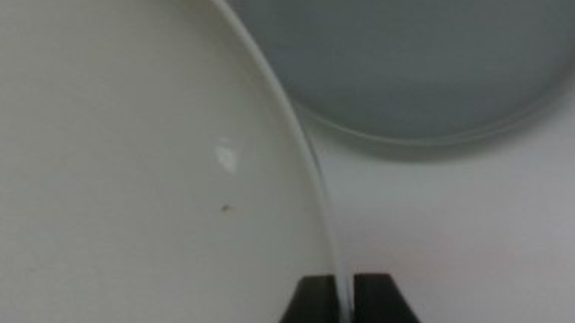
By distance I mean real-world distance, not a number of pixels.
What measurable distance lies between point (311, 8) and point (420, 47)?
0.198ft

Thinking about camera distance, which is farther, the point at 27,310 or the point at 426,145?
the point at 426,145

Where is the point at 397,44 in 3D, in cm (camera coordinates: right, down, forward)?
(5.3, -5.6, 32.3)

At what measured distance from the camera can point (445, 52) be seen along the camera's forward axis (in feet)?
1.03

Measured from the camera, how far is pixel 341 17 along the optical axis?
336 mm

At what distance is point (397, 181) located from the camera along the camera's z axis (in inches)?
11.90

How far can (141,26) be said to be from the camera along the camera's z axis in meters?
0.14

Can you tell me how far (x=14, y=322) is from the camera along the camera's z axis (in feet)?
0.49

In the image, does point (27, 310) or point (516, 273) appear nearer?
point (27, 310)

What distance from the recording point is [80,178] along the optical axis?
14.3 cm

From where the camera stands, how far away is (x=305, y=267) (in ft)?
0.45

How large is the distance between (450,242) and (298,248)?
166 mm

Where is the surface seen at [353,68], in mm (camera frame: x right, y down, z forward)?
(32, -45, 326)

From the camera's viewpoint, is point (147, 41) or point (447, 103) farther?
point (447, 103)

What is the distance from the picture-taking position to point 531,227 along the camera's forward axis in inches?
10.94

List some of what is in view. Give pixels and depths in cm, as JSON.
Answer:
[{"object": "light grey bowl", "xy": [433, 5], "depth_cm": 32.2}]

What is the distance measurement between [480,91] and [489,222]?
61 millimetres

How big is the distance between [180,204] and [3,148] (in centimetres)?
3.9
